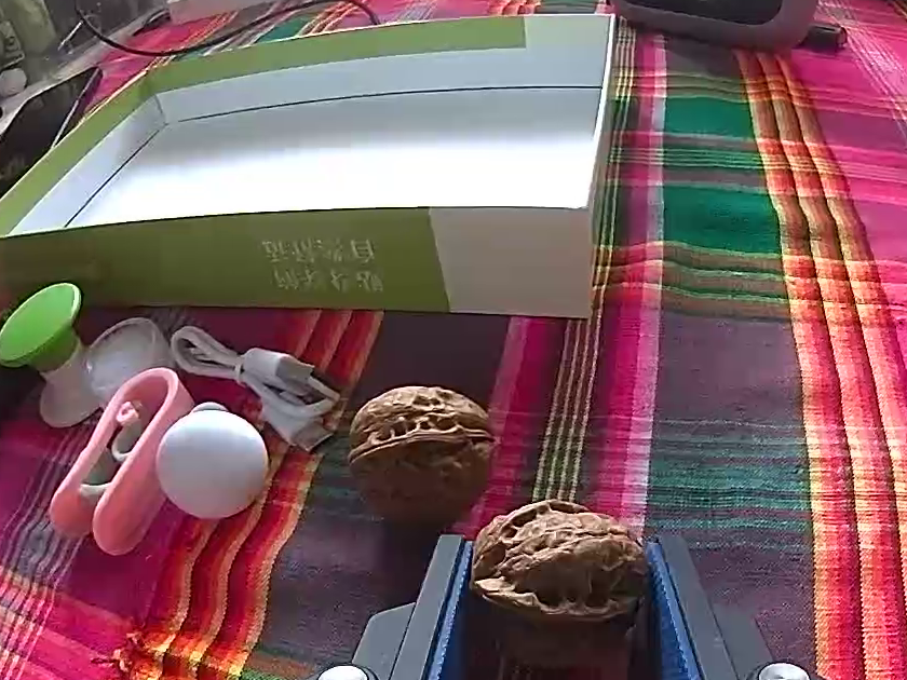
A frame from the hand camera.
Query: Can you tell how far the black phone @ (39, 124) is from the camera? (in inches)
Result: about 12.7 inches
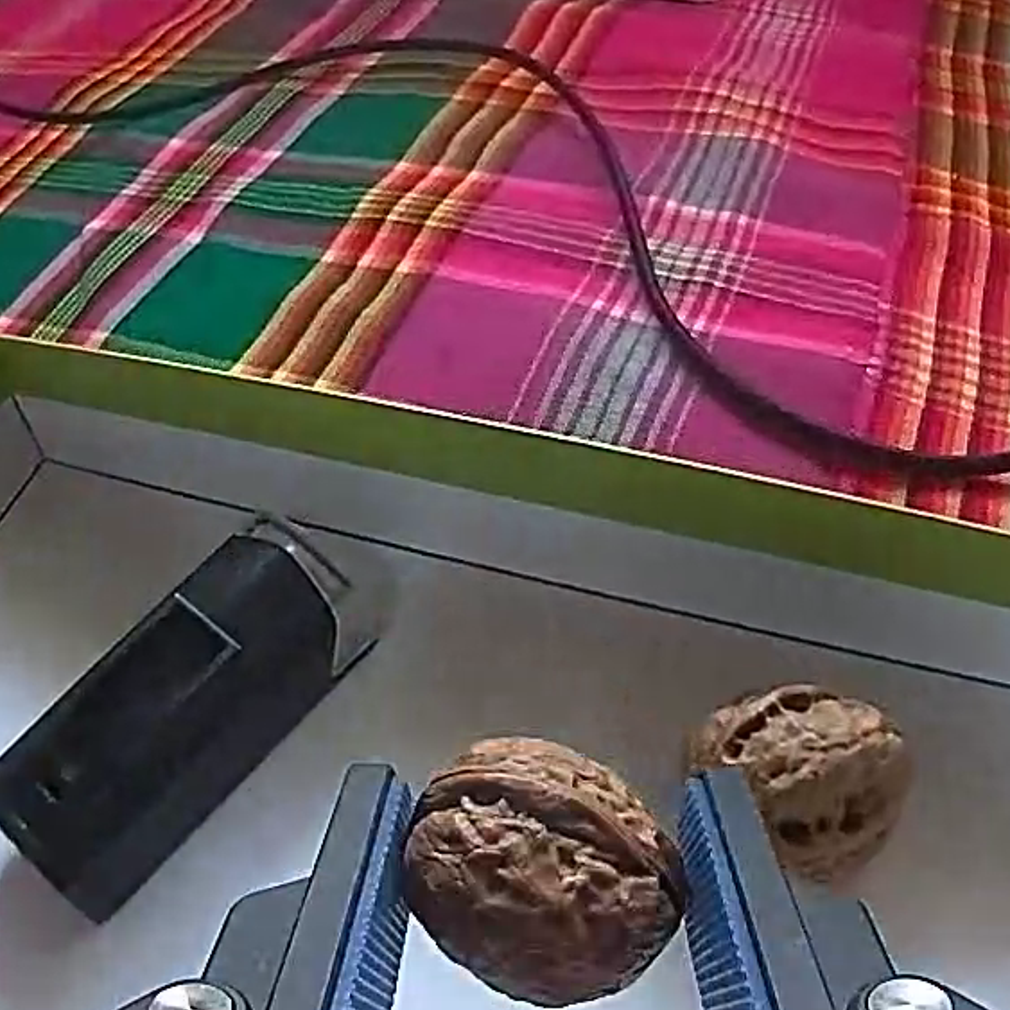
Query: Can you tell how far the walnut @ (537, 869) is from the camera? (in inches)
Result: about 4.0 inches
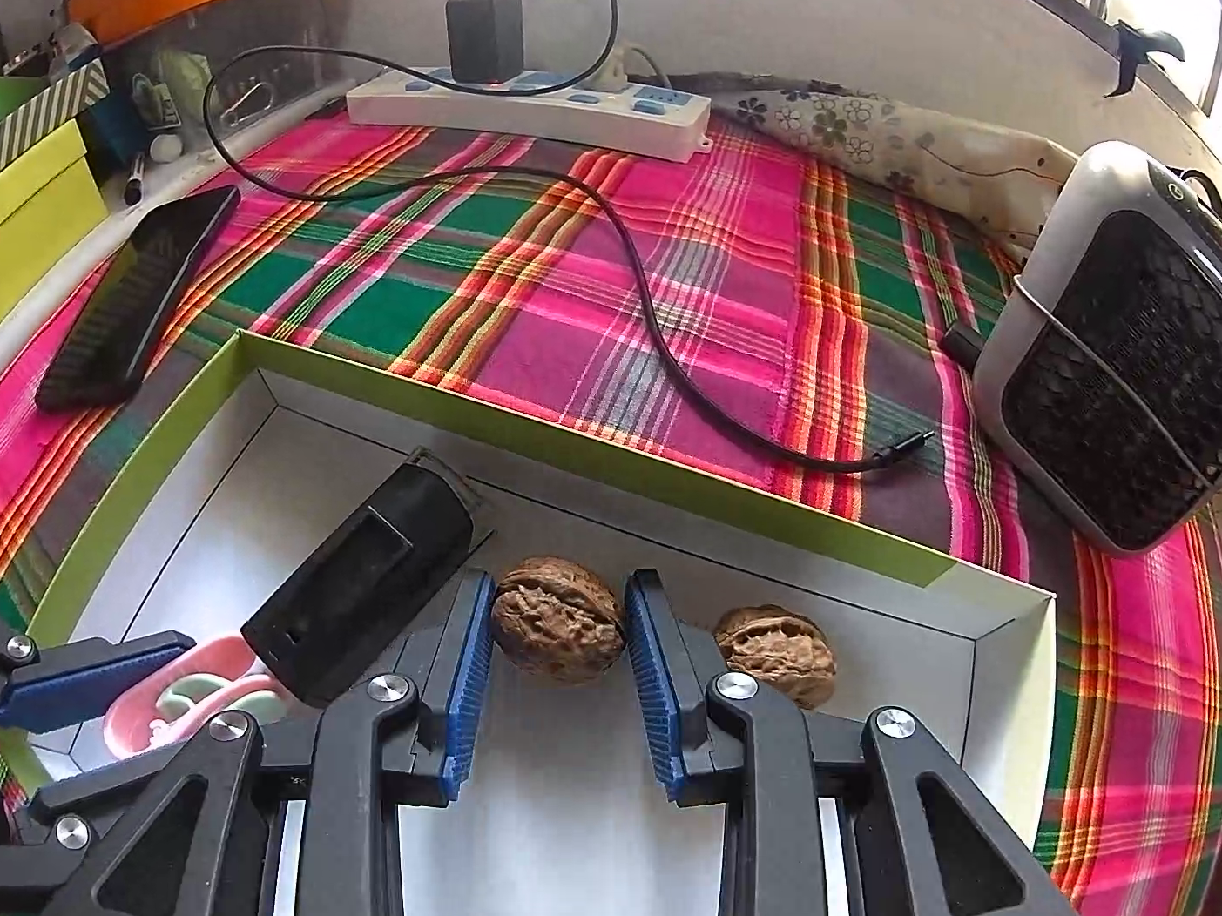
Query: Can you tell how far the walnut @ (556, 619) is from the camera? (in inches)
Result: about 4.0 inches
